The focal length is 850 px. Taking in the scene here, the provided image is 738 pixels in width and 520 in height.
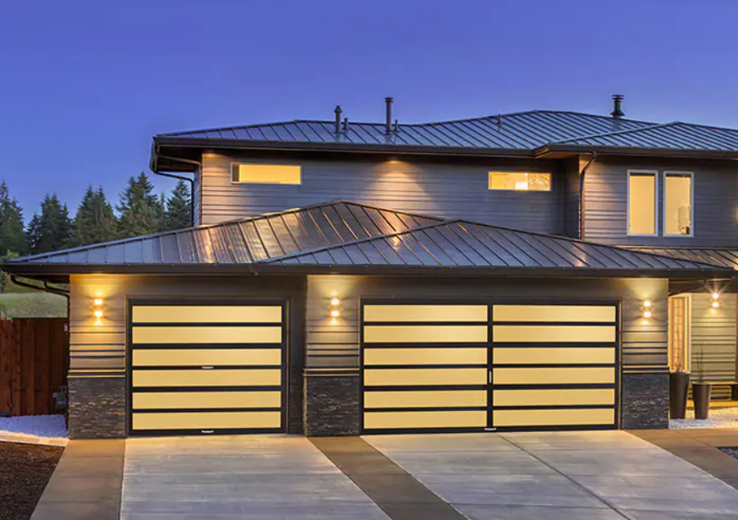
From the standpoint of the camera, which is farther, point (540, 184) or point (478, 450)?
point (540, 184)

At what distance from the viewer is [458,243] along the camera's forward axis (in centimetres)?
1409

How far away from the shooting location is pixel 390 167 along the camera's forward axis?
1708 centimetres

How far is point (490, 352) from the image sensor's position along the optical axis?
1389 cm

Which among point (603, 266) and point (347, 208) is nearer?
point (603, 266)

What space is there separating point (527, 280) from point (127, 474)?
6980 millimetres

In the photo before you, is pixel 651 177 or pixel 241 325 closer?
pixel 241 325

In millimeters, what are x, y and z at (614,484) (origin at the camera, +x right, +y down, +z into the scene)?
(2934, 2692, 10117)

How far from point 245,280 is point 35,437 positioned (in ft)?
12.9

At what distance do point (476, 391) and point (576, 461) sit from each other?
2.64 metres

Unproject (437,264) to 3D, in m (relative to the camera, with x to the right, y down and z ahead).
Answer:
(1.05, 0.06, 12.97)

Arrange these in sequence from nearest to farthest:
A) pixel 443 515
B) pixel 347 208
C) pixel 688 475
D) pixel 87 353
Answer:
1. pixel 443 515
2. pixel 688 475
3. pixel 87 353
4. pixel 347 208

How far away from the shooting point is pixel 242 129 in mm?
17797

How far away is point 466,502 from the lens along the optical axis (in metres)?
9.23

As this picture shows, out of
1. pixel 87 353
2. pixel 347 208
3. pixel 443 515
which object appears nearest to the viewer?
pixel 443 515

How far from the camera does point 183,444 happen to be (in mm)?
12523

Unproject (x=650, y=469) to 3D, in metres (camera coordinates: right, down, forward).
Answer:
(3.67, 2.73, 11.02)

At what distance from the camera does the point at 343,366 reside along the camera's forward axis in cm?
1335

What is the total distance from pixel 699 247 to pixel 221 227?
9546mm

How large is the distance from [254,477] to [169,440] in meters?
3.07

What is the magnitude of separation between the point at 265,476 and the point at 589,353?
6388 millimetres

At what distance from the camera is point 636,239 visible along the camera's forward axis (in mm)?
16984

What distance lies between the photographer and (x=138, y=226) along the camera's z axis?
75.9 m
